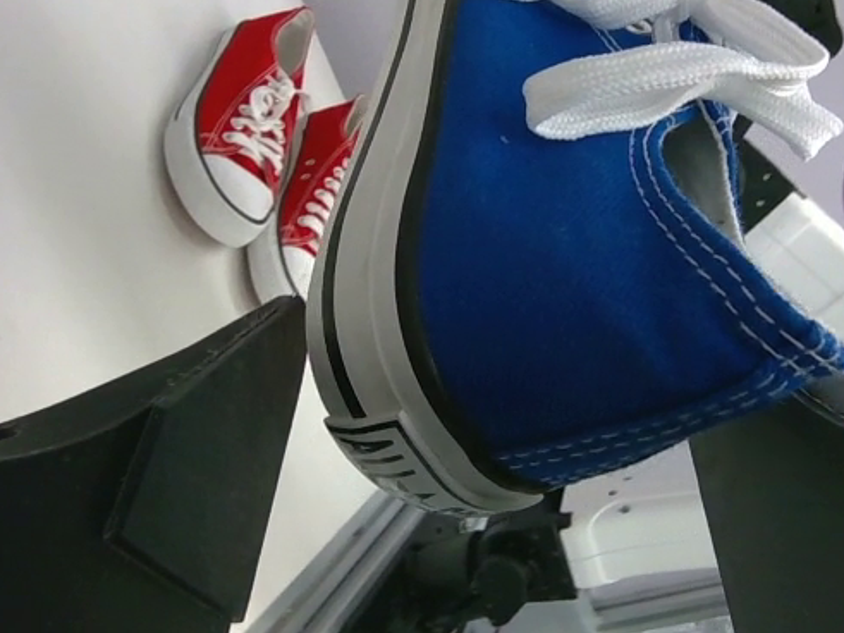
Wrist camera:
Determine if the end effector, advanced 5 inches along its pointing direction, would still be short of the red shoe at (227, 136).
Yep.
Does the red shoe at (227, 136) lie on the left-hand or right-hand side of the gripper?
left
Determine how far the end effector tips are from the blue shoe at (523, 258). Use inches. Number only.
2
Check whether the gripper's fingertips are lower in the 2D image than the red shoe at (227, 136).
Yep.
